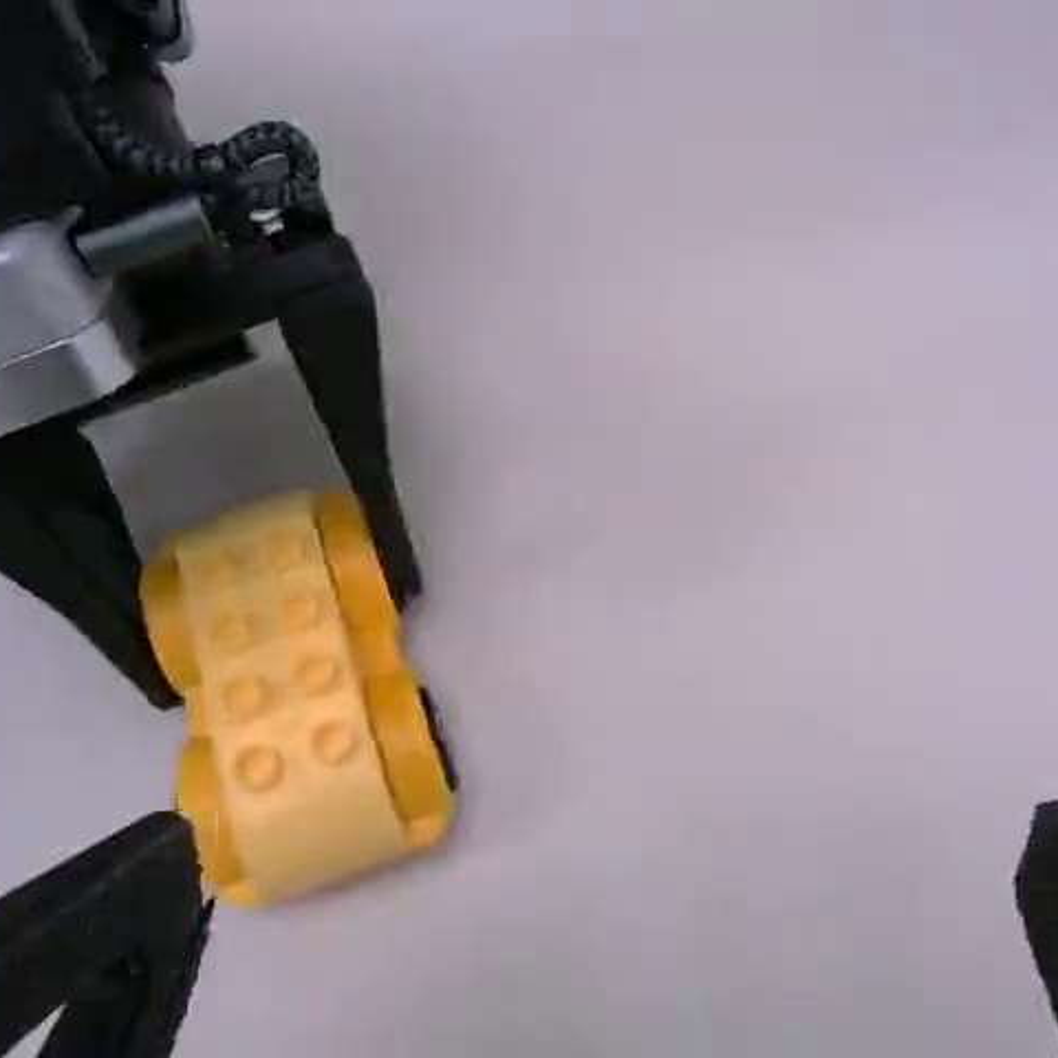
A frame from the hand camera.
Prompt: What would the studded yellow block measure tip to tip, in cm? Just the number.
Response: 8.8

Prompt: Can you estimate how wide the studded yellow block actually is, in cm? Just the number.
Response: 4.9

